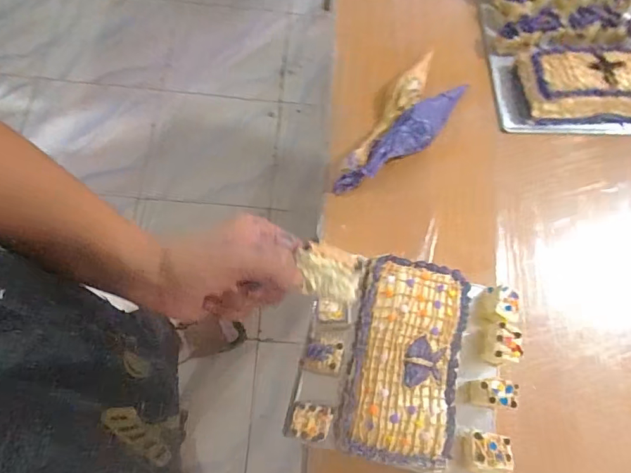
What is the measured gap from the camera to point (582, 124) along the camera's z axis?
0.63 metres

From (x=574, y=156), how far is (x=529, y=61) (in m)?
0.15

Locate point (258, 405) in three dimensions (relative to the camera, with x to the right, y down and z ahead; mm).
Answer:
(-150, 443, 1167)

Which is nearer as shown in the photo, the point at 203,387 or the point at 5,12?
the point at 203,387

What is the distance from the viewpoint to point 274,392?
1.18 meters

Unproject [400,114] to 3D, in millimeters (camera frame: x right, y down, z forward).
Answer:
(115, -165, 604)

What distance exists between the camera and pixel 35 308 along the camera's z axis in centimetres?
22.9

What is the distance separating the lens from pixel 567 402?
0.51 m

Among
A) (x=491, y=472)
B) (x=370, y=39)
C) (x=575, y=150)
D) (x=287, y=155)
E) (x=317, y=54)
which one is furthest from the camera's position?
(x=317, y=54)

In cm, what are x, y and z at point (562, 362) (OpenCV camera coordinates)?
(28.8, 14.7, 52.0)

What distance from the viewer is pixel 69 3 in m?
1.53

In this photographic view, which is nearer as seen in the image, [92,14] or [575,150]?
[575,150]

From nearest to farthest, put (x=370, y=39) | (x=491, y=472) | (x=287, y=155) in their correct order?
(x=491, y=472) < (x=370, y=39) < (x=287, y=155)

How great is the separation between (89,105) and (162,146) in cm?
27.3

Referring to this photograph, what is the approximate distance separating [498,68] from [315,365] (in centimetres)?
51.2

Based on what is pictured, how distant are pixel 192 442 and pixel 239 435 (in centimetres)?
11.7

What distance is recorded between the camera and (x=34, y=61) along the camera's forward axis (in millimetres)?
1443

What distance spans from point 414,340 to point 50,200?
331mm

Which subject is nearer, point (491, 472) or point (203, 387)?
point (491, 472)

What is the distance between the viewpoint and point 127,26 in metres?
1.56

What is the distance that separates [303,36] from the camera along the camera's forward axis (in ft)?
5.30

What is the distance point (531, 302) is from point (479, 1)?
483mm

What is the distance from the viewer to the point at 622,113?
24.27 inches
